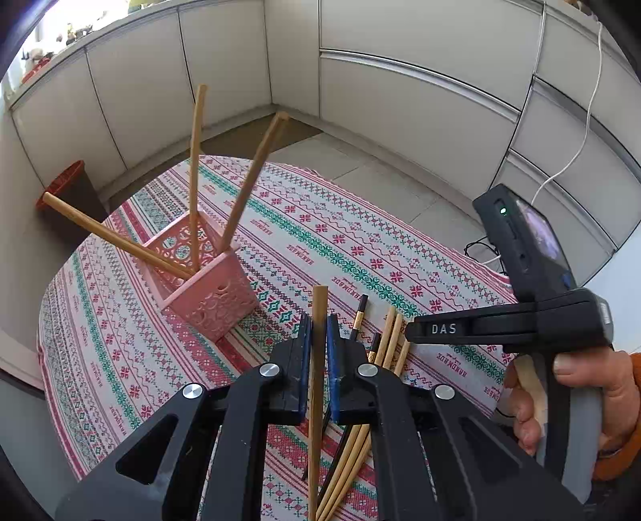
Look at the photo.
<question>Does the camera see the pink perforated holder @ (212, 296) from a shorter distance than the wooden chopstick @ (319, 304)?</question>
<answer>no</answer>
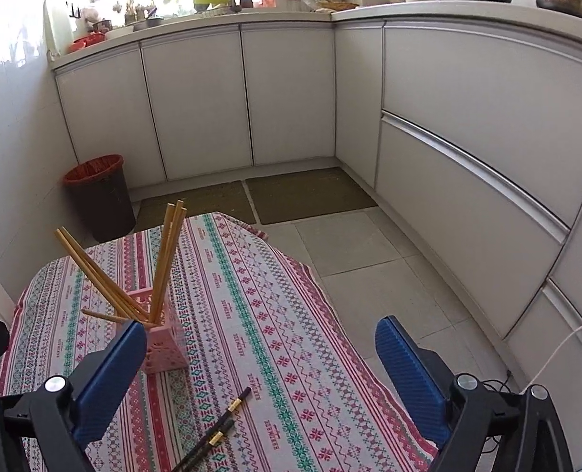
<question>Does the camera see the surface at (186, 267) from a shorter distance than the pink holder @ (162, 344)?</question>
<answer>no</answer>
